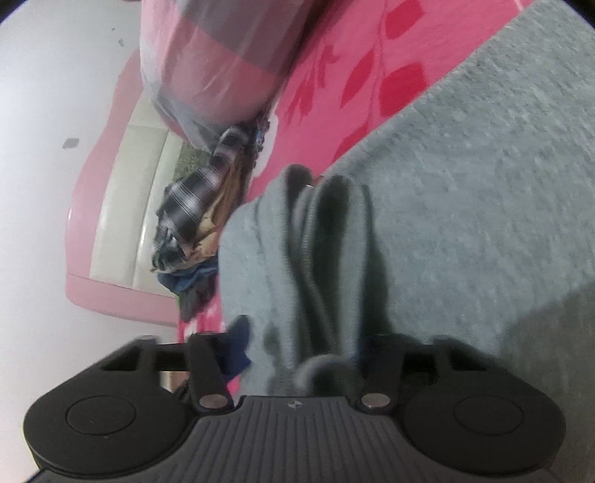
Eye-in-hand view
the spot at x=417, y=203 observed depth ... 121 mm
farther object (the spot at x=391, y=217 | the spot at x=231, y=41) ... the spot at x=231, y=41
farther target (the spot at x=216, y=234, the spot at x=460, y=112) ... the spot at x=216, y=234
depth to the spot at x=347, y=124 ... 210 mm
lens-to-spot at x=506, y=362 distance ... 72 mm
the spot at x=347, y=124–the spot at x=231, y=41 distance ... 235 mm
